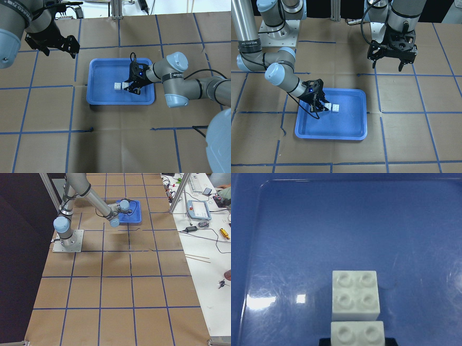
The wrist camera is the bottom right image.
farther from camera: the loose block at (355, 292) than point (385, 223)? no
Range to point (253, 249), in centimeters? The depth is 20.5 cm.
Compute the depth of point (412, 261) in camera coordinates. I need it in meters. Around 0.207 m.
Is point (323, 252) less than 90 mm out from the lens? no
